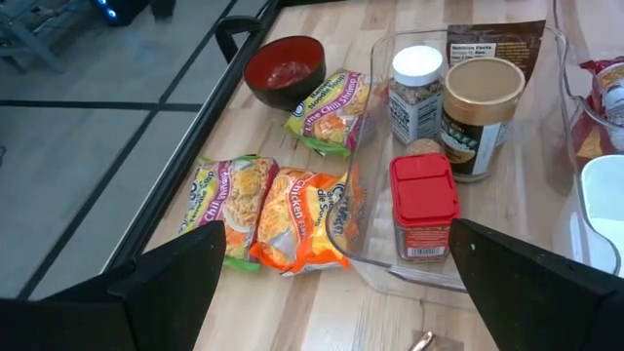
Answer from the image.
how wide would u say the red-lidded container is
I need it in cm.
4.8 cm
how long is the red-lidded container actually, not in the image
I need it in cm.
9.5 cm
